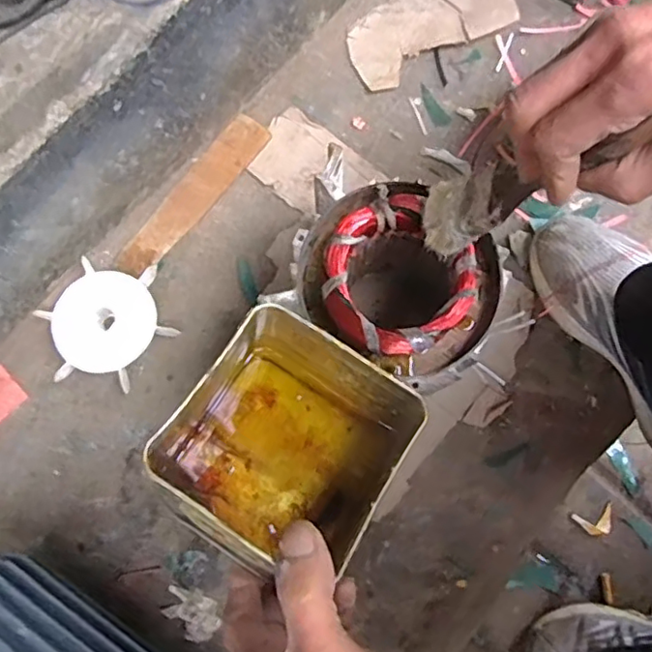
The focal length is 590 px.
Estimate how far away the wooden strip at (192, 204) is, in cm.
62.3
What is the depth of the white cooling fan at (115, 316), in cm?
57.8
